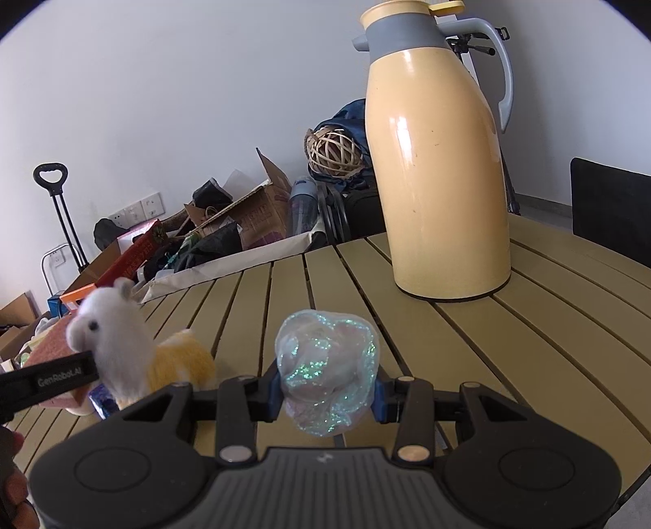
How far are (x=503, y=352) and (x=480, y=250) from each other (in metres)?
0.10

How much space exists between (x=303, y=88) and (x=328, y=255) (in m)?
0.79

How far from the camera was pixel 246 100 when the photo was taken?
90.2cm

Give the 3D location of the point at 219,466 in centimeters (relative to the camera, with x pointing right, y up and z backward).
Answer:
(-2.2, -3.6, -5.2)

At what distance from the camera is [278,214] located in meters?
0.70

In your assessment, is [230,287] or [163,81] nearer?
[230,287]

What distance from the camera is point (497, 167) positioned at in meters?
0.24

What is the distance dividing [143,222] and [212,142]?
0.42 meters

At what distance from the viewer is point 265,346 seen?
0.30 metres

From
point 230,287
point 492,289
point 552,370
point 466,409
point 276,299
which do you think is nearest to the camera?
point 466,409

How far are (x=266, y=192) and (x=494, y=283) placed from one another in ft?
1.86

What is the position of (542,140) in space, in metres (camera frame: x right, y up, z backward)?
(1.570, 1.118, -1.575)

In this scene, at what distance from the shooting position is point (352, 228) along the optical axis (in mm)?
591

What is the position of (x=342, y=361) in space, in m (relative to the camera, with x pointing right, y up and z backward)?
(0.006, -0.026, -0.114)

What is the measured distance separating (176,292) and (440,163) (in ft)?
1.78

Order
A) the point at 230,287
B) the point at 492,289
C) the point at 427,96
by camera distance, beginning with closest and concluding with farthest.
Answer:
the point at 427,96
the point at 492,289
the point at 230,287

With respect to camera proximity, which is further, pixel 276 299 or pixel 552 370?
pixel 276 299

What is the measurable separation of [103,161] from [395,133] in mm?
1221

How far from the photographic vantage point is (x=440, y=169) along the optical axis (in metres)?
0.23

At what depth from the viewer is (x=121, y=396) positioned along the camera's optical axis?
0.547 feet

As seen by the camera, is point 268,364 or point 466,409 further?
point 268,364

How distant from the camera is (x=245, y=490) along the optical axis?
0.04 metres

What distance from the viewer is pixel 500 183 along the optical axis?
0.24 m
